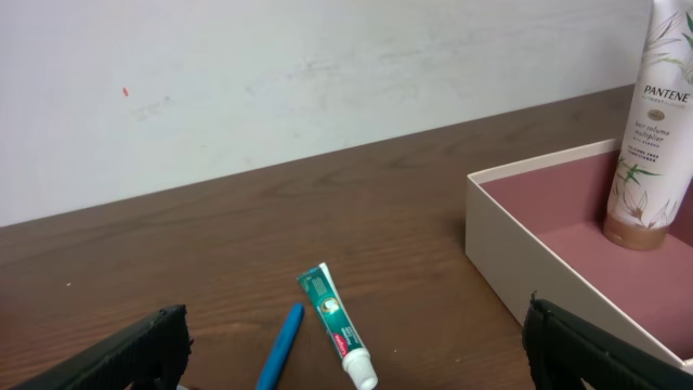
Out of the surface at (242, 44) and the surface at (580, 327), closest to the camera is the surface at (580, 327).
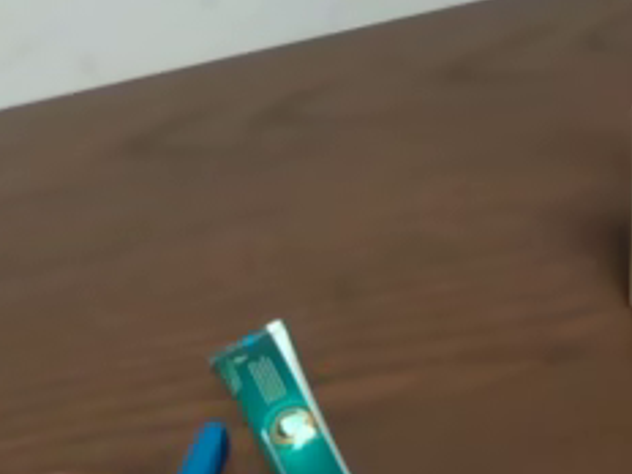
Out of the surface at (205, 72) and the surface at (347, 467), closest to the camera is the surface at (347, 467).
